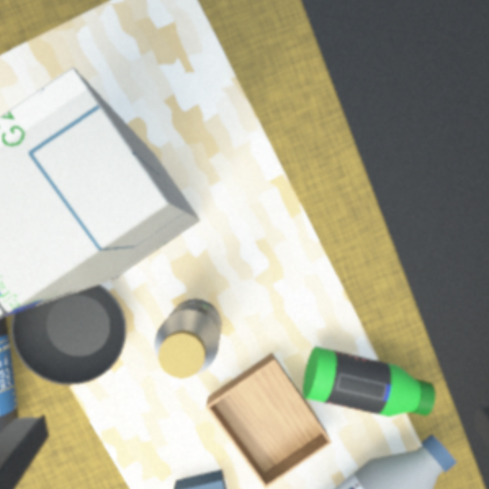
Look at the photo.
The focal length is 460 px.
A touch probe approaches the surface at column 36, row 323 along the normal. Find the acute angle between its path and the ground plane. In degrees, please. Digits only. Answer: 50
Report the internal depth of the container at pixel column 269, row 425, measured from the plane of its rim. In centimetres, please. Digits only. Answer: 2.3
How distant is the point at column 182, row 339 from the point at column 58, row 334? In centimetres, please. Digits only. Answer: 15.8
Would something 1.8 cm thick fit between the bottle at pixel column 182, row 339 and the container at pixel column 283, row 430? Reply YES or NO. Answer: YES
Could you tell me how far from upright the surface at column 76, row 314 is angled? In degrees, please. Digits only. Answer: 90
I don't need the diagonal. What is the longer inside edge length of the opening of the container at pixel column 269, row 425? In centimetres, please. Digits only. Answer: 8.6
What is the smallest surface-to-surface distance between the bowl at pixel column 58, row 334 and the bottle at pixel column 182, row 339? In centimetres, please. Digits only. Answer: 3.0
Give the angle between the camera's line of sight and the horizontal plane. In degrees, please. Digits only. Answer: 89
